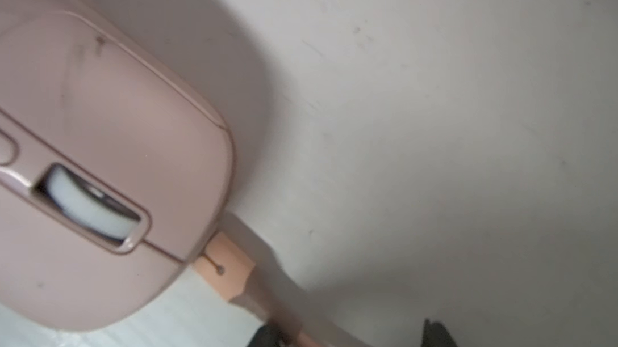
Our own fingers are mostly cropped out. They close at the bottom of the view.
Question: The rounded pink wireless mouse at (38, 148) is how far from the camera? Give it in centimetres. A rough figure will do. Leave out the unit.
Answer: 7

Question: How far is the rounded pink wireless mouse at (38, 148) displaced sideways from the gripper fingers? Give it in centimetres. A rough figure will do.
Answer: 6 to the left

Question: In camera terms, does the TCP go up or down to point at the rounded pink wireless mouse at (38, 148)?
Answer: up

